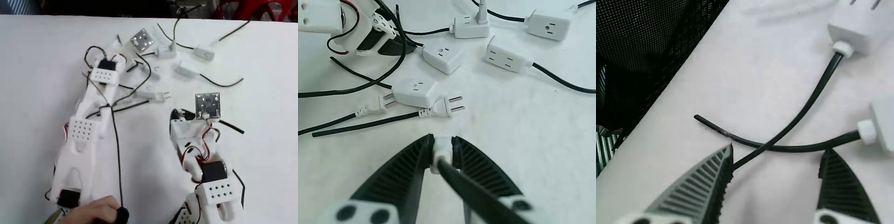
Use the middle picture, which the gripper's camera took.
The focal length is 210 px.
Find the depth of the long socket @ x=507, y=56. Roughly 241 millimeters
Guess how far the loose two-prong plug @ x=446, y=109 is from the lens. Roughly 230 millimeters
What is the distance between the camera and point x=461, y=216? Roughly 184 millimeters
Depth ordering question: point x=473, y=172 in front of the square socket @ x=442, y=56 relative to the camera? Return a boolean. True
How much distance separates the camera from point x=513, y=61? Roughly 240 millimeters
